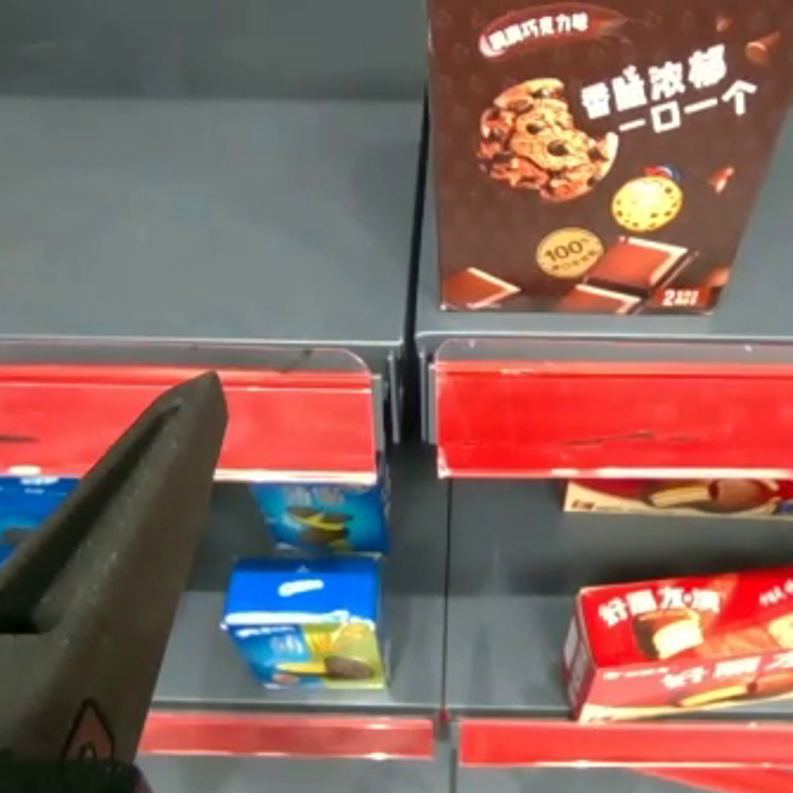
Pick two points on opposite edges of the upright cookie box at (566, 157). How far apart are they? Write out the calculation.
True span ≈ 9.1 cm
Opposite edges: (432, 157), (770, 157)
Apparent span = 770 − 432 = 338 px
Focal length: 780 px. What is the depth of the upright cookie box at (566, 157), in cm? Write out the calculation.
Distance = focal length × true span ÷ apparent span = 780 × 9.1 ÷ 338 = 21.0 cm
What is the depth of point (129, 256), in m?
0.282
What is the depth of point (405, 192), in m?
0.306
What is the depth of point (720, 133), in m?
0.200
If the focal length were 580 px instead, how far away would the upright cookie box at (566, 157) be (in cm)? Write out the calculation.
Distance = focal length × true span ÷ apparent span = 580 × 9.1 ÷ 338 = 15.6 cm
